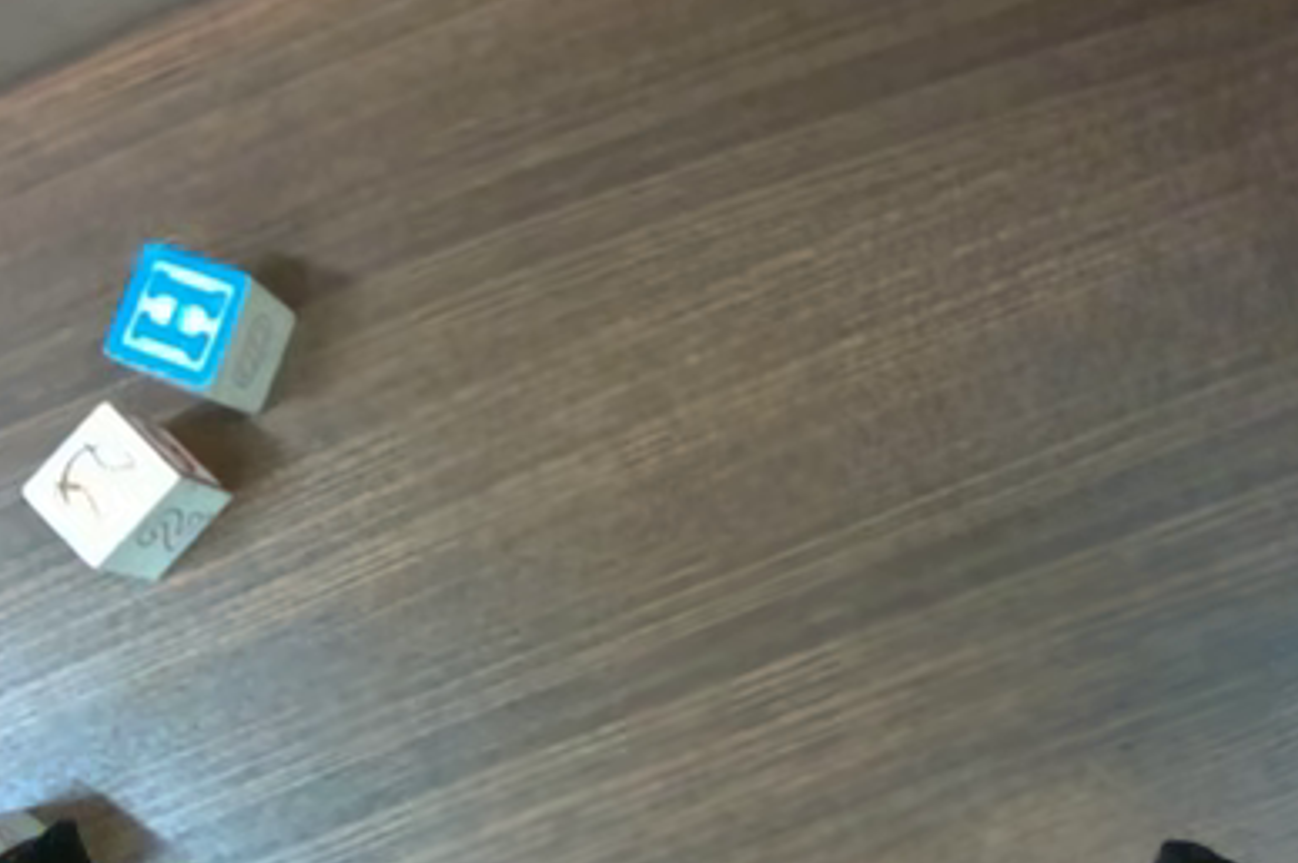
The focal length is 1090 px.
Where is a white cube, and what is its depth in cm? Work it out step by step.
Position in the image: (125, 493)
Endpoints: (68, 442), (183, 550)
Span in pixels = sqrt((183 - 68)**2 + (550 - 442)**2) = 158 px
Real span ~ 3.8 cm
Distance = focal length * real span / span in pixels = 1090 * 3.8 / 158 = 26.2 cm
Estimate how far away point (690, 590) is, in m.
0.27
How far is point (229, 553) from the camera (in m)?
0.29
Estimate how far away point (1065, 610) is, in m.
0.26
